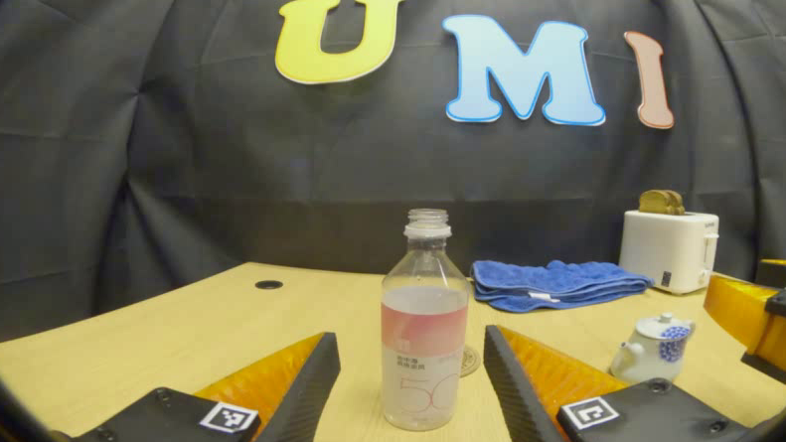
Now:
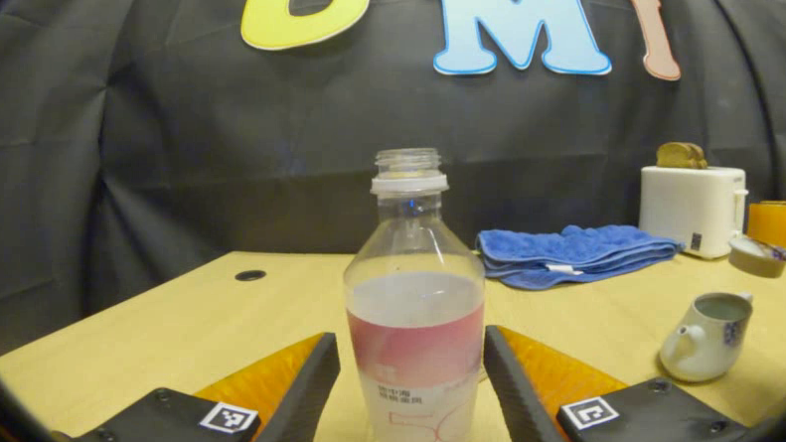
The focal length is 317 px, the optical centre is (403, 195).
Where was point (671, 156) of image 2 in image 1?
[651, 202]
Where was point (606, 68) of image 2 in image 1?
[601, 119]
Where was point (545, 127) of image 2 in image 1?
[539, 172]
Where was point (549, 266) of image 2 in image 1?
[530, 294]
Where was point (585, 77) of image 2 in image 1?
[581, 128]
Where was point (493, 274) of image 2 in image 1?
[482, 298]
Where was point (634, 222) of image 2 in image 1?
[614, 260]
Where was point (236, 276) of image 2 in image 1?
[255, 284]
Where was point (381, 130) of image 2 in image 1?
[395, 167]
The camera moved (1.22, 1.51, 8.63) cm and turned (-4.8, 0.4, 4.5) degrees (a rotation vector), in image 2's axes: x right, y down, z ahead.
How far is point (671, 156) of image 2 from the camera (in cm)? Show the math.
Match in image 1: (651, 202)
Lens distortion: too large to triangulate
Estimated depth ≈ 47.5 cm
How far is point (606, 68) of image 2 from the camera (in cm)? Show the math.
Match in image 1: (601, 119)
Lens distortion: too large to triangulate
Estimated depth ≈ 56.1 cm
